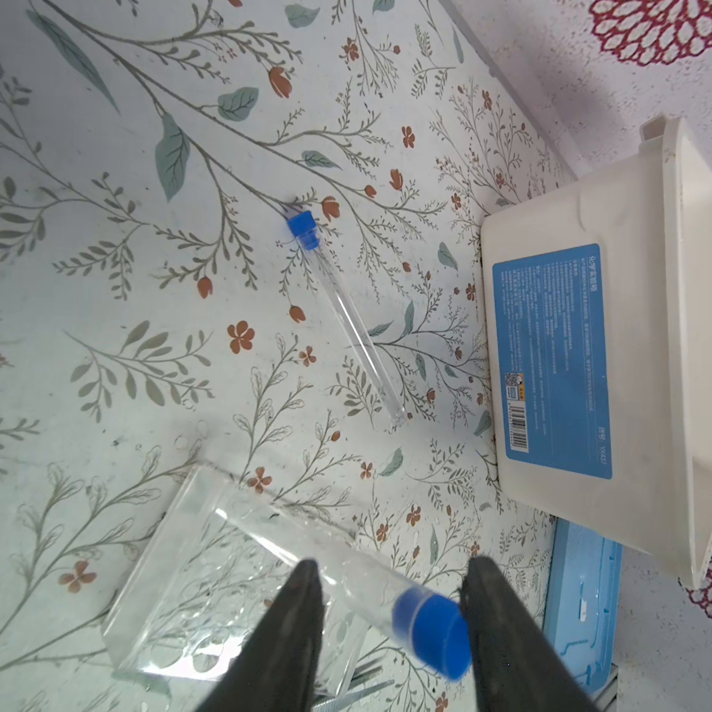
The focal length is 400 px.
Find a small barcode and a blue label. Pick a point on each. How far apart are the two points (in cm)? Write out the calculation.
Small barcode: pixel (518, 416), depth ≈ 38.9 cm
Blue label: pixel (546, 288), depth ≈ 35.1 cm
Difference in the image plane ≈ 11.3 cm
Depth difference = 38.9 - 35.1 = 3.8 cm
Straight-line distance = √(difference in the image plane² + depth difference²) = √(11.3² + 3.8²) = 11.9 cm
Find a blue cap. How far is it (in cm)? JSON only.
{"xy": [300, 223], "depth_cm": 24.6}
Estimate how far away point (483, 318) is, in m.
0.41
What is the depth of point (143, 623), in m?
0.19
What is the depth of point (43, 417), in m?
0.17
